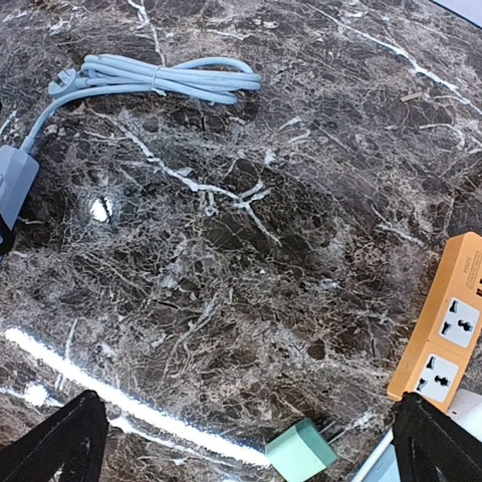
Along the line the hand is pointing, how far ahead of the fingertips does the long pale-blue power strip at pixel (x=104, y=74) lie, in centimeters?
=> 26.0 cm.
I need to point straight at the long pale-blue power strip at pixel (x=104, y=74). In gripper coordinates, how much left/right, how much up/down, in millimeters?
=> 140 mm to the left and 109 mm up.
